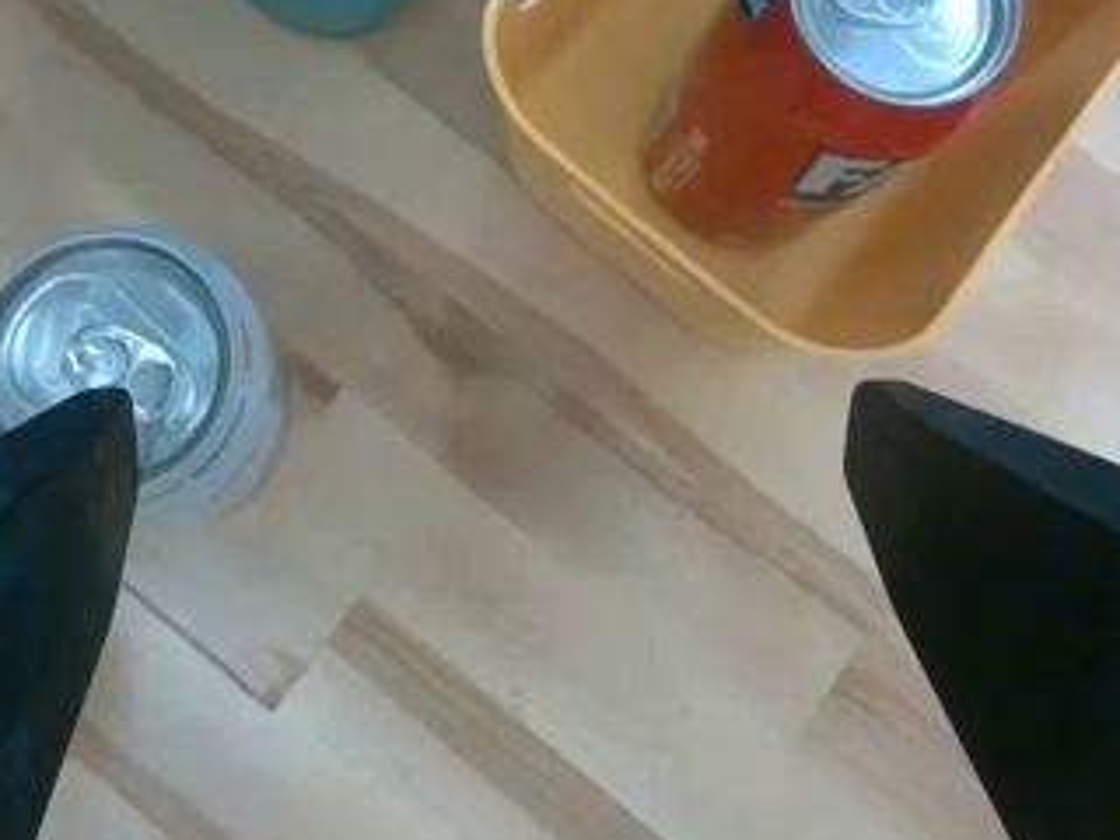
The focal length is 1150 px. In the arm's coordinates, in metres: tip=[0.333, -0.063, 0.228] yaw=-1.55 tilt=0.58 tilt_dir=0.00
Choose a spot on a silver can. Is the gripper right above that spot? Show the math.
Silver can: at (113, 358)
Where the gripper would land: (437, 491)
Error right in the picture: about -0.071 m
Error up in the picture: about 0.024 m
Picture right, in the arm's axes = (cos(yaw), sin(yaw)) = (cos(-1.55), sin(-1.55)) = (0.021, -1.000)
Picture up, in the arm's axes = (-sin(yaw), cos(yaw)) = (1.000, 0.021)
Move = error right * picture right + error up * picture up = -0.071 * (0.021, -1.000) + 0.024 * (1.000, 0.021) = (0.023, 0.072) m
Target = tip + move = (0.333, -0.063) + (0.023, 0.072) = (0.356, 0.009) m
Distance to move = sqrt(0.023^2 + 0.072^2) = 0.076 m
Lined up (within 0.02 m)? 0.076 >= 0.02, so no
